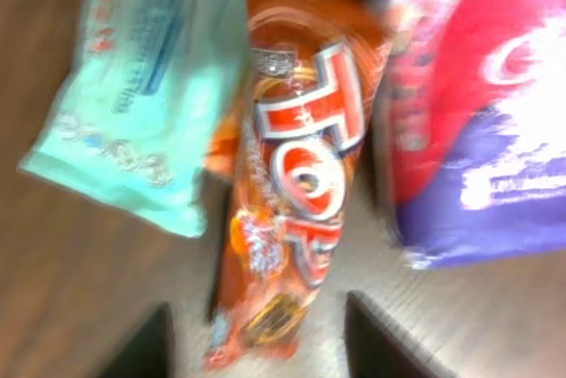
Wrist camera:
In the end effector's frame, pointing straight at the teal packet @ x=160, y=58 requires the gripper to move up.
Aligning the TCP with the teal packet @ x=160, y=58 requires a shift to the left.
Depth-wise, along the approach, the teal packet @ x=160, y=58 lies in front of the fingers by 97 millimetres.
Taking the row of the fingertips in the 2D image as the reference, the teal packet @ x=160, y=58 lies above it.
